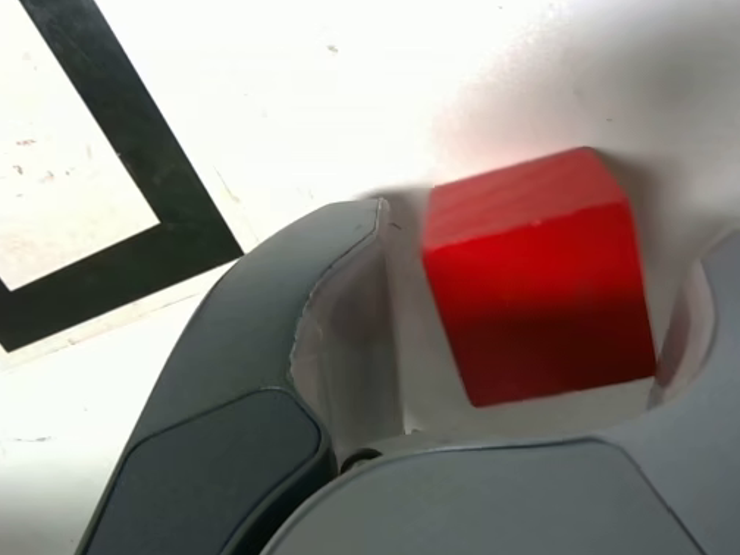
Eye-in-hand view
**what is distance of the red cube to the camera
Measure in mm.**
108 mm

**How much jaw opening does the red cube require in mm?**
39 mm

